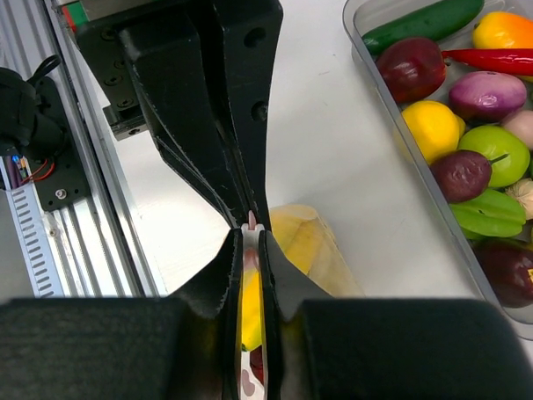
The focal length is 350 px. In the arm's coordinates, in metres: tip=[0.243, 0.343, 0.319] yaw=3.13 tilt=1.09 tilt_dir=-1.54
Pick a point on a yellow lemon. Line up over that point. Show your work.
Yellow lemon: at (432, 127)
Where the gripper would land: (272, 259)
Gap right in the picture ≈ 0.187 m
Gap up in the picture ≈ 0.143 m
Picture right, in the arm's axes = (cos(yaw), sin(yaw)) = (cos(3.13), sin(3.13)) = (-1.000, 0.012)
Picture up, in the arm's axes = (-sin(yaw), cos(yaw)) = (-0.012, -1.000)
Move = gap right * picture right + gap up * picture up = 0.187 * (-1.000, 0.012) + 0.143 * (-0.012, -1.000) = (-0.189, -0.141) m
New position = tip + move = (0.243, 0.343) + (-0.189, -0.141) = (0.054, 0.202) m
Length of the move = sqrt((-0.189)^2 + (-0.141)^2) = 0.236 m
Lined up to begin with (within 0.02 m)? 0.236 >= 0.02, so no
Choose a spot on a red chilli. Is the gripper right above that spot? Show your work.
Red chilli: at (498, 58)
Where the gripper would land: (272, 259)
Gap right in the picture ≈ 0.277 m
Gap up in the picture ≈ 0.231 m
Picture right, in the arm's axes = (cos(yaw), sin(yaw)) = (cos(3.13), sin(3.13)) = (-1.000, 0.012)
Picture up, in the arm's axes = (-sin(yaw), cos(yaw)) = (-0.012, -1.000)
Move = gap right * picture right + gap up * picture up = 0.277 * (-1.000, 0.012) + 0.231 * (-0.012, -1.000) = (-0.280, -0.228) m
New position = tip + move = (0.243, 0.343) + (-0.280, -0.228) = (-0.037, 0.115) m
Length of the move = sqrt((-0.280)^2 + (-0.228)^2) = 0.361 m
Lined up (within 0.02 m)? 0.361 >= 0.02, so no
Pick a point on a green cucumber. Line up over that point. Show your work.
Green cucumber: at (422, 17)
Where the gripper would land: (272, 259)
Gap right in the picture ≈ 0.201 m
Gap up in the picture ≈ 0.303 m
Picture right, in the arm's axes = (cos(yaw), sin(yaw)) = (cos(3.13), sin(3.13)) = (-1.000, 0.012)
Picture up, in the arm's axes = (-sin(yaw), cos(yaw)) = (-0.012, -1.000)
Move = gap right * picture right + gap up * picture up = 0.201 * (-1.000, 0.012) + 0.303 * (-0.012, -1.000) = (-0.205, -0.301) m
New position = tip + move = (0.243, 0.343) + (-0.205, -0.301) = (0.038, 0.042) m
Length of the move = sqrt((-0.205)^2 + (-0.301)^2) = 0.364 m
Lined up to begin with (within 0.02 m)? 0.364 >= 0.02, so no
